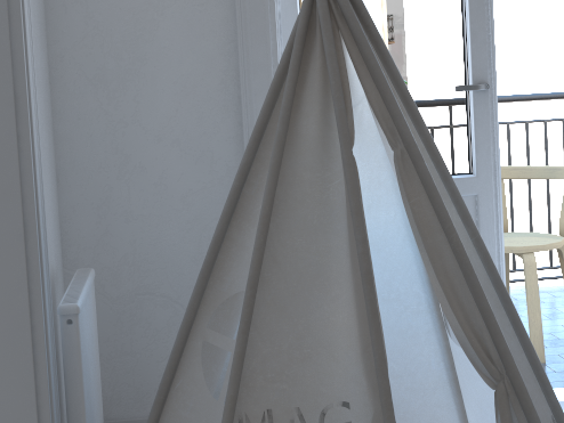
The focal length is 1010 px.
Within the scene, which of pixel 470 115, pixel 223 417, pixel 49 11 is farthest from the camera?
pixel 470 115

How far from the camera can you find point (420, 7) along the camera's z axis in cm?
292

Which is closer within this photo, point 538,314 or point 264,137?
point 264,137

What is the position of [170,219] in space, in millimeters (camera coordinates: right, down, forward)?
(-304, 21, 2770)

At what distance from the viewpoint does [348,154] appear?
1.94 metres

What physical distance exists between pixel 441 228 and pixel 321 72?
1.31 ft

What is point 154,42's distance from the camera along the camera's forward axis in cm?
271

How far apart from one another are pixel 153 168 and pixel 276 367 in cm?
96

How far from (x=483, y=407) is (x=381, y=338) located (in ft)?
2.27

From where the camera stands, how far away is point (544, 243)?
393cm

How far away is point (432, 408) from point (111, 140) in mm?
1095

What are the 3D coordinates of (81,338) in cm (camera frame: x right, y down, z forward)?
(-42, 27, 216)

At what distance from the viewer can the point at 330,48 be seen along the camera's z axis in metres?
2.01

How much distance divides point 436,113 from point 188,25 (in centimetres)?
78

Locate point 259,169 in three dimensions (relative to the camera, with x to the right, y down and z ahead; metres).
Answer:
(-0.05, -0.09, 2.14)

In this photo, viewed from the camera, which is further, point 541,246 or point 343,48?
point 541,246

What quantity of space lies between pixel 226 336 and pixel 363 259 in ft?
1.28

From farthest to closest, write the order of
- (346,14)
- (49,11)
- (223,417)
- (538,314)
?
1. (538,314)
2. (49,11)
3. (346,14)
4. (223,417)

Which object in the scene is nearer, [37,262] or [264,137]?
[37,262]

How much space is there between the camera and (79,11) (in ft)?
8.79

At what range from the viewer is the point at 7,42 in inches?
74.0

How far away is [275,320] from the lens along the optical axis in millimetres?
1968

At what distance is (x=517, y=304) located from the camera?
484cm
